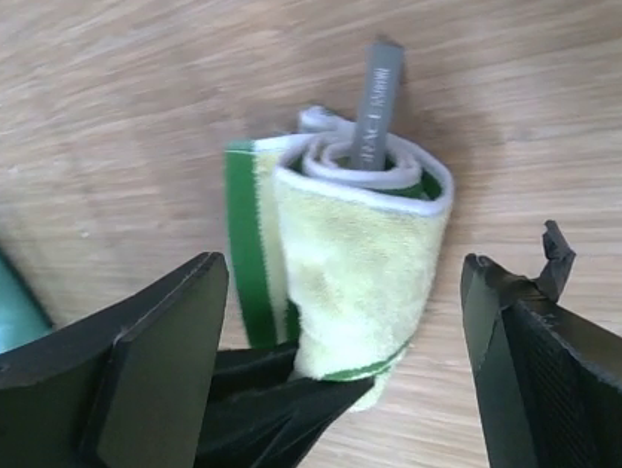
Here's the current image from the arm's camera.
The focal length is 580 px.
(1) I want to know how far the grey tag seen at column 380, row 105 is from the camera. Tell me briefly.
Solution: Depth: 20.6 centimeters.
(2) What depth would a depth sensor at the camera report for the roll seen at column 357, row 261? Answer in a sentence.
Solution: Its depth is about 20.7 centimeters.
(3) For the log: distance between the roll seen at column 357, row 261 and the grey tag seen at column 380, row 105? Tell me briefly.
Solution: Roughly 5.7 centimeters in a straight line.
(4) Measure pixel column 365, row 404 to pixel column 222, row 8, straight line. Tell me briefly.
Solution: About 19.1 centimeters.
